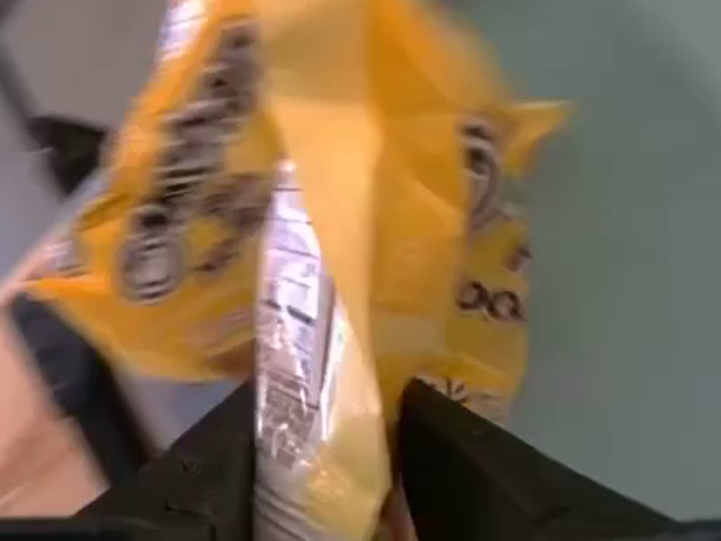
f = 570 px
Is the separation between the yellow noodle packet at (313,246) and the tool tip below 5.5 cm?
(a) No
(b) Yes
b
